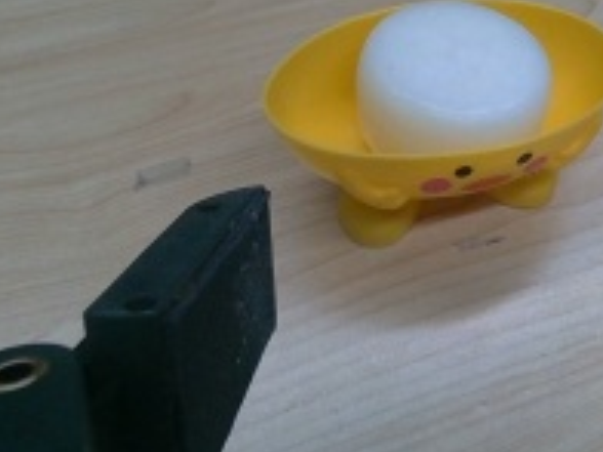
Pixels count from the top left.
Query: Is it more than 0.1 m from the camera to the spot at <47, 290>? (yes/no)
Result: yes
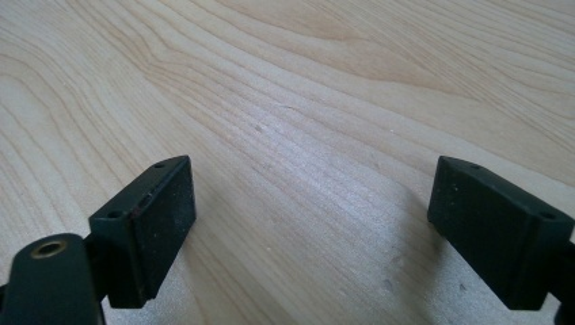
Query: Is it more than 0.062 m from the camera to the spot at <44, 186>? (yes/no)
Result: yes
